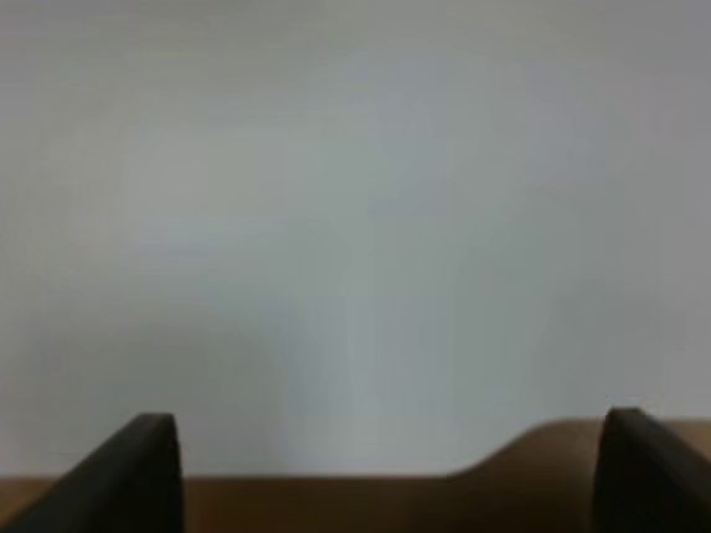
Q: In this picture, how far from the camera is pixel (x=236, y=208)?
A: ~29.1 centimeters
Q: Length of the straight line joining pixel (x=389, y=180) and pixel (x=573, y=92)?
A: ~8.4 centimeters
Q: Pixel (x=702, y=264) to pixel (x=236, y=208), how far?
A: ~18.5 centimeters
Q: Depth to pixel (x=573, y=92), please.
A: ~30.6 centimeters
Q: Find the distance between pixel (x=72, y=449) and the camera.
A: ~27.1 centimeters
